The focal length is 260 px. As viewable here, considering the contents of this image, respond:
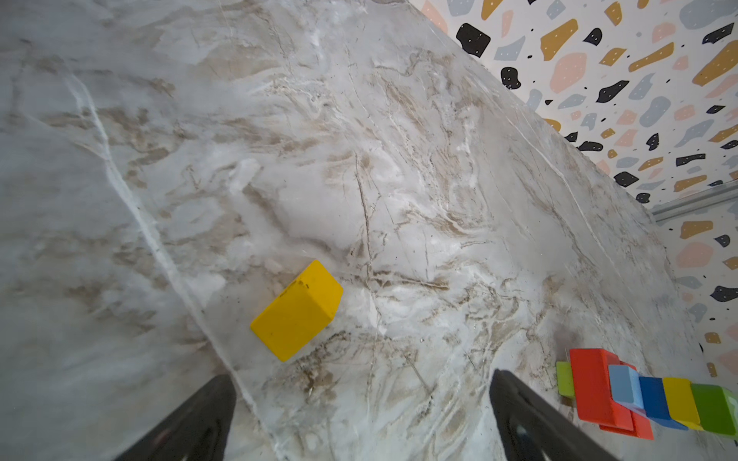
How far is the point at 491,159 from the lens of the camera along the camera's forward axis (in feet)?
1.135

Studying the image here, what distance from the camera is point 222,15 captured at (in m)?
0.209

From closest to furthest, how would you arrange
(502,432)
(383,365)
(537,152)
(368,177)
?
1. (502,432)
2. (383,365)
3. (368,177)
4. (537,152)

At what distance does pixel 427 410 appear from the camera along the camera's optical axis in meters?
0.190

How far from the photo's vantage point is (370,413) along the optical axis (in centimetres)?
17.0

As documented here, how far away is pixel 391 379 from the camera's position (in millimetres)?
184

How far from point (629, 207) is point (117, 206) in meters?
0.836

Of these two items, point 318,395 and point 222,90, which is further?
point 222,90

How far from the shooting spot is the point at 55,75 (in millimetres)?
144

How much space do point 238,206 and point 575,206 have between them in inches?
19.93

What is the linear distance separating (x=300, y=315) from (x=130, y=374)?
0.081m

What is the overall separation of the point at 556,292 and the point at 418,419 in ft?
0.825

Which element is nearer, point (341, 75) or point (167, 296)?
point (167, 296)

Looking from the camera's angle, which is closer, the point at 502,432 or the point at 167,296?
the point at 502,432

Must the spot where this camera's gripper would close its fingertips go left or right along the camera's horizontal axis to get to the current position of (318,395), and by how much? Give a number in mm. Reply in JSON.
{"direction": "left", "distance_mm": 27}

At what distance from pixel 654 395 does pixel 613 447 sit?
116 millimetres

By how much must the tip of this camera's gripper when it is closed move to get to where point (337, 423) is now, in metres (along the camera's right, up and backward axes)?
(-0.016, -0.052, -0.065)

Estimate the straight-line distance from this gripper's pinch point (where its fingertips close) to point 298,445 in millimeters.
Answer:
84

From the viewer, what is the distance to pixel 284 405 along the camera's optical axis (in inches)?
5.85

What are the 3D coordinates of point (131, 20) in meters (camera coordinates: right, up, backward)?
(-0.155, 0.139, -0.173)

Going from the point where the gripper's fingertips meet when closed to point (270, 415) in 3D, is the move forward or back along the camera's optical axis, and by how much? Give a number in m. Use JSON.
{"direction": "forward", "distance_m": 0.050}

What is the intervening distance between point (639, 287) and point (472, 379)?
46.3cm

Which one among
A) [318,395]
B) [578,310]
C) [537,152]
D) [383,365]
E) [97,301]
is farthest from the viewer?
[537,152]

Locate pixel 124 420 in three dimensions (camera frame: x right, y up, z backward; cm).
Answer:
(-10.9, -7.5, -11.7)

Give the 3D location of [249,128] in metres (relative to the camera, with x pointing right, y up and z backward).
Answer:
(-0.085, 0.078, -0.190)

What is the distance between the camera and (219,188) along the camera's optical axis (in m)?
0.167

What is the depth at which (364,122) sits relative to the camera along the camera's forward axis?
251 millimetres
